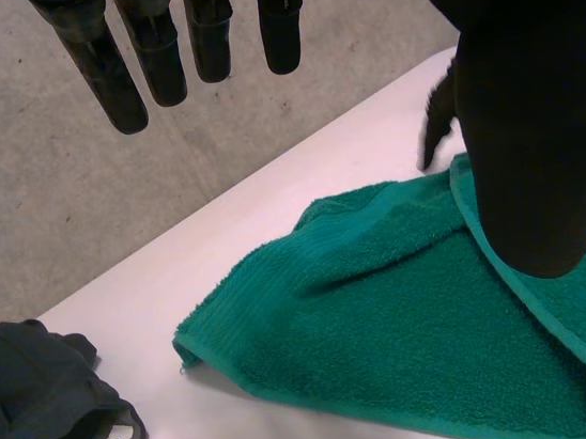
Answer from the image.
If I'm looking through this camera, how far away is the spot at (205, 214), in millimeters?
681
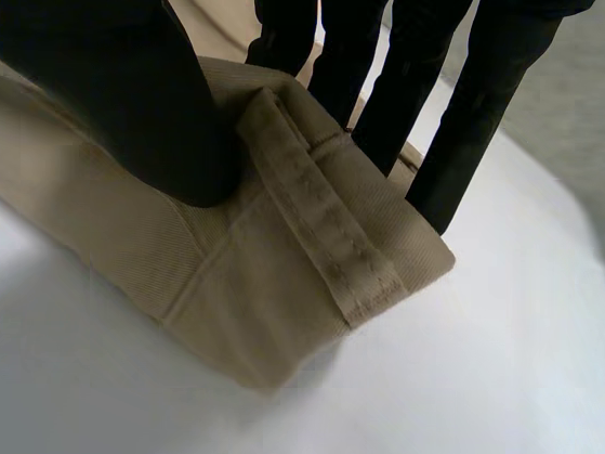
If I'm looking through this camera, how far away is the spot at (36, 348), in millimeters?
119
